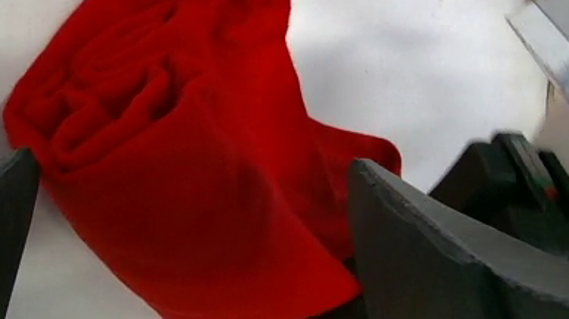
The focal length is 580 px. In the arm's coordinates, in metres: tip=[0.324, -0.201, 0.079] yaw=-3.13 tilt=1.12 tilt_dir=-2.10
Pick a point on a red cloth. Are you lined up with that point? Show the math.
Red cloth: pixel (190, 168)
Spot straight below the gripper: (112, 157)
Error right in the image: about 0.020 m
Error up in the image: about -0.003 m
Image right, in the arm's axes = (cos(yaw), sin(yaw)) = (cos(-3.13), sin(-3.13)) = (-1.000, -0.012)
Image up, in the arm's axes = (-sin(yaw), cos(yaw)) = (0.012, -1.000)
Move = error right * image right + error up * image up = 0.020 * (-1.000, -0.012) + (-0.003) * (0.012, -1.000) = (-0.020, 0.003) m
New position = tip + move = (0.324, -0.201) + (-0.020, 0.003) = (0.304, -0.198) m
Distance to move = sqrt((-0.020)^2 + 0.003^2) = 0.02022 m
Lined up (within 0.02 m)? 0.02022 >= 0.02, so no
